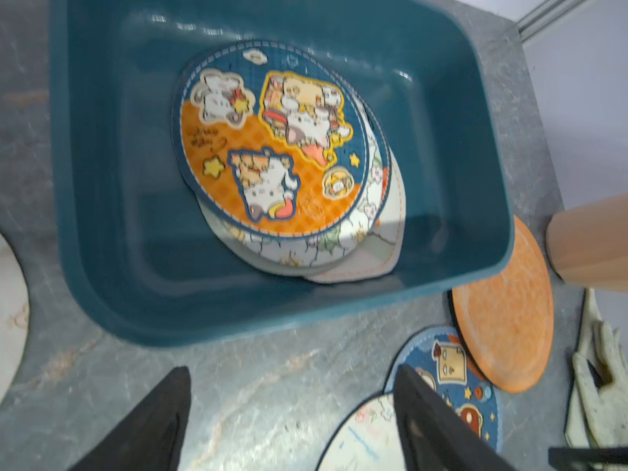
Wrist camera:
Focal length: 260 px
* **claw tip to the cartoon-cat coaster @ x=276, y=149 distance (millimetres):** 176
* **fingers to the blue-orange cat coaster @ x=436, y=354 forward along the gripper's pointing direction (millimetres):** 134
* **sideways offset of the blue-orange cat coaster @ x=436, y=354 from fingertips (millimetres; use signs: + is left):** -162
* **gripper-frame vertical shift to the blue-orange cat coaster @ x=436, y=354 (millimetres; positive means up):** -149
